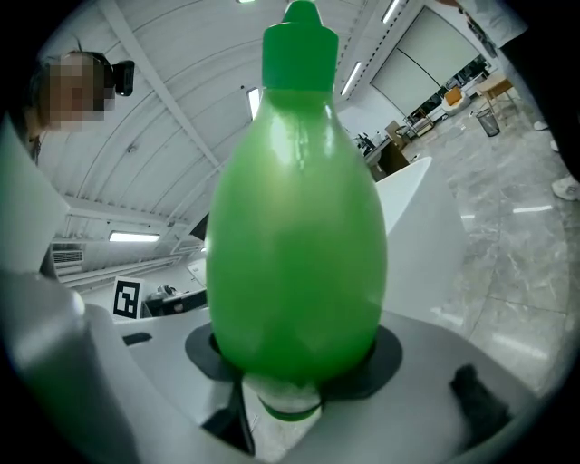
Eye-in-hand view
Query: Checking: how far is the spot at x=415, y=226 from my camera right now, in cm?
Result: Roughly 38.0cm
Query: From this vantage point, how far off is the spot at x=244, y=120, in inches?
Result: Roughly 87.3in
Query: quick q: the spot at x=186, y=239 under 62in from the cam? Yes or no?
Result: No
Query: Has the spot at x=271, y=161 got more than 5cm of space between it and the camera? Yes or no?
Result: Yes
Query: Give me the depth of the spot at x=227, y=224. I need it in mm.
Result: Roughly 72mm
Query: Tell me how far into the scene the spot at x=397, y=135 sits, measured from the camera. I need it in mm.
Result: Roughly 3621mm
